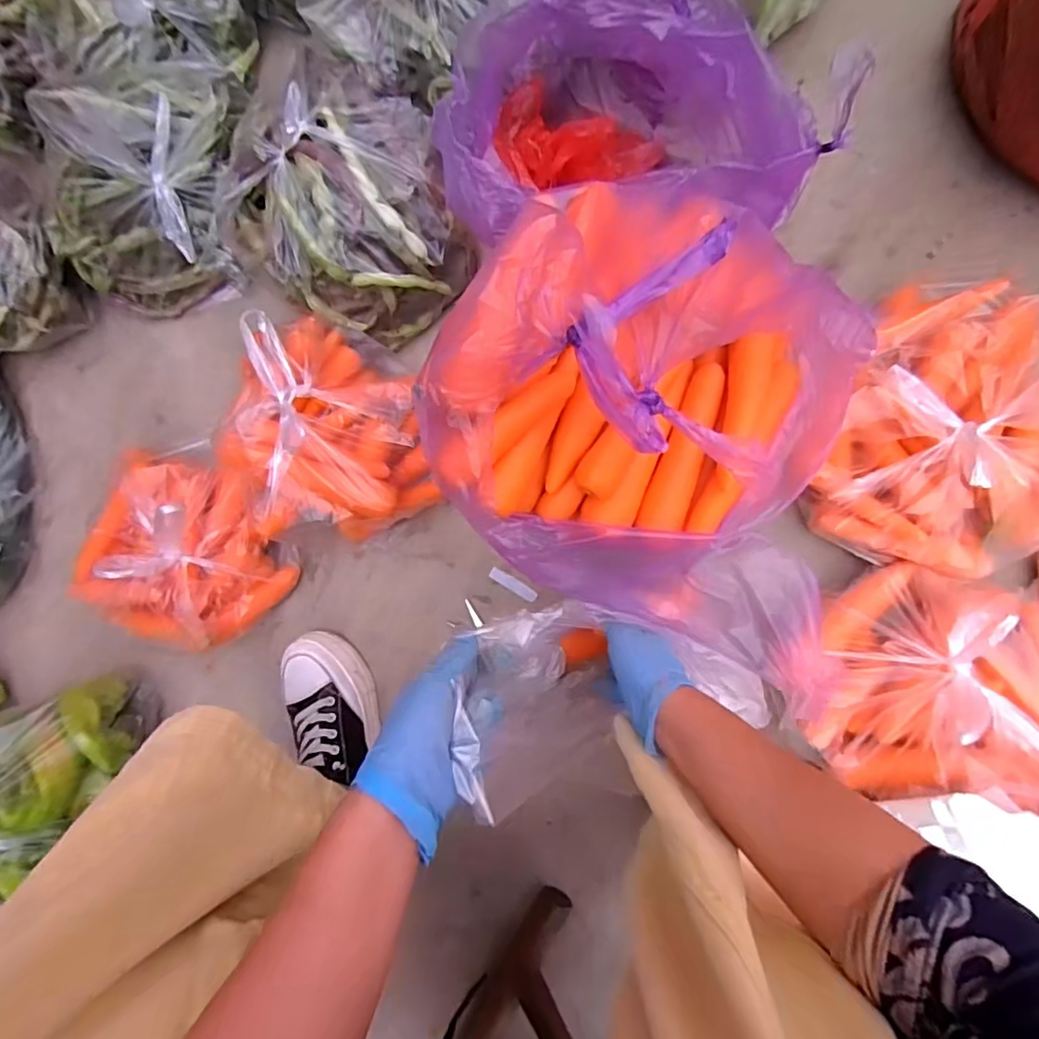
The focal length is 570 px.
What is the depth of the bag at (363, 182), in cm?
61.6
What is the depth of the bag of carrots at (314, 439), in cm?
61.4
